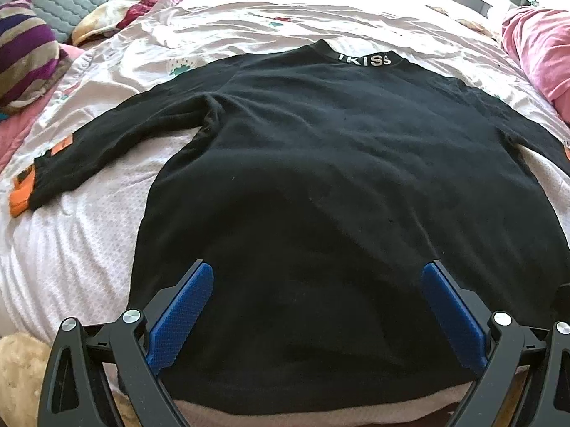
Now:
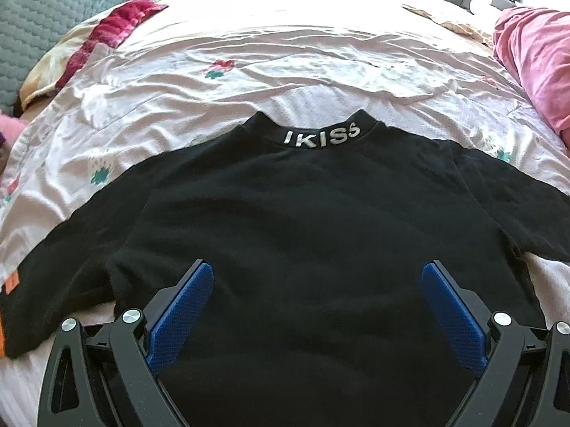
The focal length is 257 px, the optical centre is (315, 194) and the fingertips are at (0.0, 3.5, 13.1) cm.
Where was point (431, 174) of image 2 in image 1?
[443, 91]
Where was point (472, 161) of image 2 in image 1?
[473, 92]
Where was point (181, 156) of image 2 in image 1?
[262, 56]
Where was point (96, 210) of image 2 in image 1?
[181, 82]
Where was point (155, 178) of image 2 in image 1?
[241, 65]
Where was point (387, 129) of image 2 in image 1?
[410, 64]
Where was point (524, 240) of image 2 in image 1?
[517, 136]
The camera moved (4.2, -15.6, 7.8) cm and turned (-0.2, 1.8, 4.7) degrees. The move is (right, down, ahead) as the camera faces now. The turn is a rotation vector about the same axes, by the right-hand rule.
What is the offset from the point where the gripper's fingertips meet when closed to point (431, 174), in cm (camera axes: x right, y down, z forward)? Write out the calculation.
In image 1: (443, 91)
Lens distortion: too large to triangulate
Estimated depth ≈ 27.5 cm
Right of the camera ≈ 13.5 cm
Down from the camera ≈ -2.3 cm
From the fingertips = (right, down, depth) - fingertips = (13.5, -2.3, 27.5) - (0.0, 3.5, 13.1) = (13.5, -5.8, 14.4) cm
If I closed now, would that point be between the fingertips? no
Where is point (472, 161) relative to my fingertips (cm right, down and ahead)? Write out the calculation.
In image 1: (473, 92)
Lens distortion: too large to triangulate
Estimated depth ≈ 28.6 cm
Right of the camera ≈ 20.3 cm
Down from the camera ≈ -4.2 cm
From the fingertips = (right, down, depth) - fingertips = (20.3, -4.2, 28.6) - (0.0, 3.5, 13.1) = (20.3, -7.7, 15.5) cm
If I closed now, would that point be between the fingertips? no
